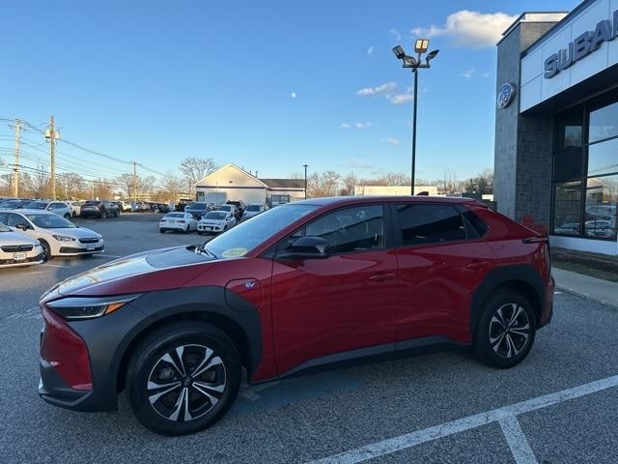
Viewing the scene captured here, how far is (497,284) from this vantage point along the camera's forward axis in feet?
13.7

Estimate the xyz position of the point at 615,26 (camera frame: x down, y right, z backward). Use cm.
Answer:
(-518, 775, -1117)

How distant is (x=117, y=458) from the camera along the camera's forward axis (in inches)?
110

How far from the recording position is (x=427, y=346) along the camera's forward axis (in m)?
3.88

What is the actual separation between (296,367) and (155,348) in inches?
41.7

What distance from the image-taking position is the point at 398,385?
3934 millimetres

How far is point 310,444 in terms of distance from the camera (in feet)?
9.78

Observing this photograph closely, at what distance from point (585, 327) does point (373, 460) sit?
464cm

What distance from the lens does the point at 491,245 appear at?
4.26 metres

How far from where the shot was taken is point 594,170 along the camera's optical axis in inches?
573

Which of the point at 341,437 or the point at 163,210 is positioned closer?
the point at 341,437

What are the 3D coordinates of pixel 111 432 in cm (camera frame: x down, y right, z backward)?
(140, -138, -310)

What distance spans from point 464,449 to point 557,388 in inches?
60.0

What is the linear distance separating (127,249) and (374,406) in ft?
44.7

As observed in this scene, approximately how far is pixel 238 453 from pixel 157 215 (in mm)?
57131

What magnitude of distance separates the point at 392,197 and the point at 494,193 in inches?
661

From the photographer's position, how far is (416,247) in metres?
3.88

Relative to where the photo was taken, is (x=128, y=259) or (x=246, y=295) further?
(x=128, y=259)

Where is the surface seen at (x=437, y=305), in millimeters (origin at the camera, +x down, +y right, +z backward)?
(651, 1136, -3896)

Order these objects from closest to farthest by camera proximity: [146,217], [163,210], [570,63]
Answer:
[570,63]
[146,217]
[163,210]

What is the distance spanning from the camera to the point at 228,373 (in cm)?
315

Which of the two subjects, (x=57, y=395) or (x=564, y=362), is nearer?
(x=57, y=395)

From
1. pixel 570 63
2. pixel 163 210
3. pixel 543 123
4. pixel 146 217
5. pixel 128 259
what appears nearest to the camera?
pixel 128 259
